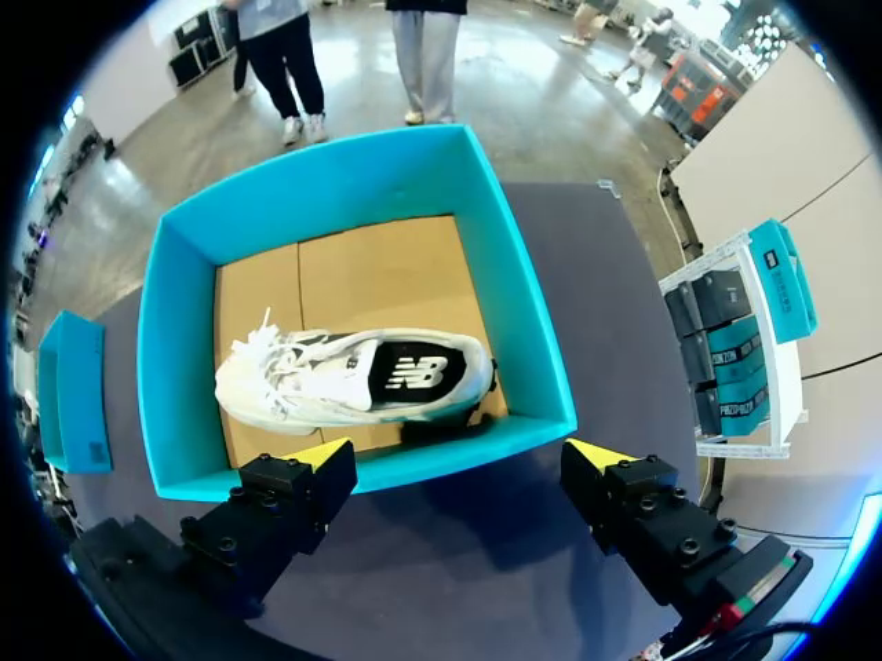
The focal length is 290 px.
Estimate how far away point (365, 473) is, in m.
0.177
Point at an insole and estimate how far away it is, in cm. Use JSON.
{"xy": [403, 361], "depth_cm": 22.1}
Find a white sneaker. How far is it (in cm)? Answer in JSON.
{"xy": [317, 131], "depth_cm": 126.8}
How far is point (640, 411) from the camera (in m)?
0.343
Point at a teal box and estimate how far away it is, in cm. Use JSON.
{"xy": [430, 171], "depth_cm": 28.3}
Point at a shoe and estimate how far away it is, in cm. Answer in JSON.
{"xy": [292, 384], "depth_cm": 20.4}
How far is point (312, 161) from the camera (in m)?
0.222
